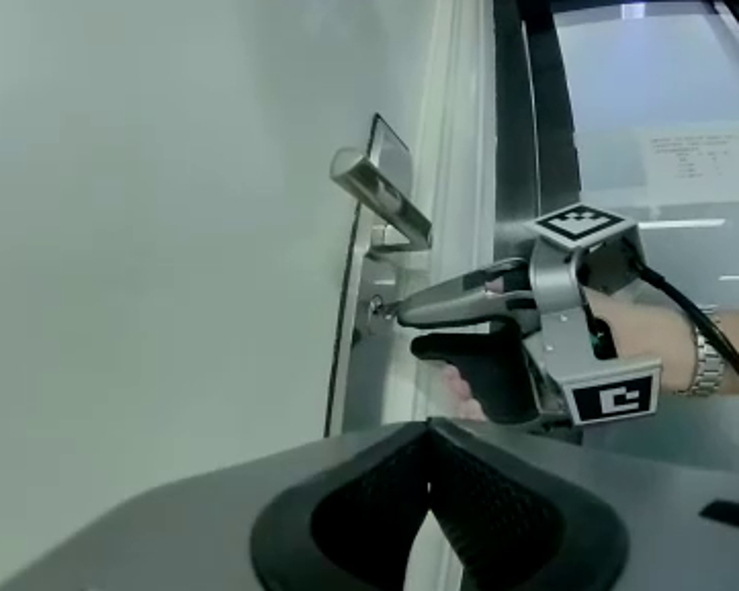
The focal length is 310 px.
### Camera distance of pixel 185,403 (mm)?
Approximately 159 millimeters

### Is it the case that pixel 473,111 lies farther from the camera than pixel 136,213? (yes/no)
Yes

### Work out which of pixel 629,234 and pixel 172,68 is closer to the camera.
Pixel 172,68

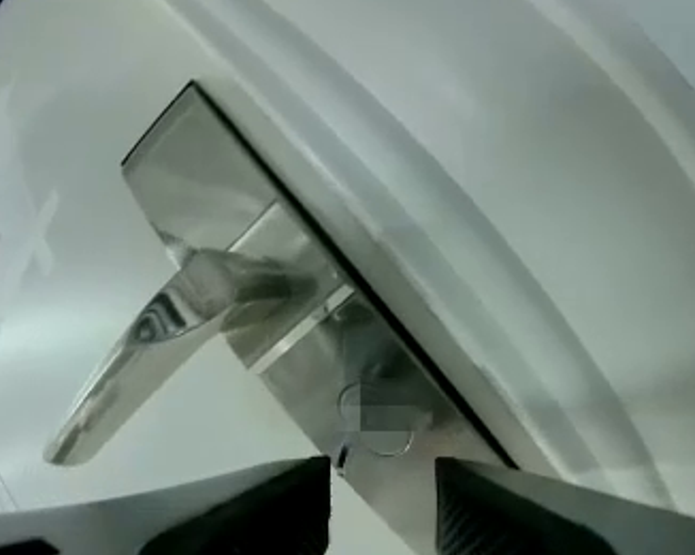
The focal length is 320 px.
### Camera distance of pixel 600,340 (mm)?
Approximately 92 millimeters

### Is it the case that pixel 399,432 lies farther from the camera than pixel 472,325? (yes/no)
Yes

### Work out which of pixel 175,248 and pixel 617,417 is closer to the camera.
Pixel 617,417

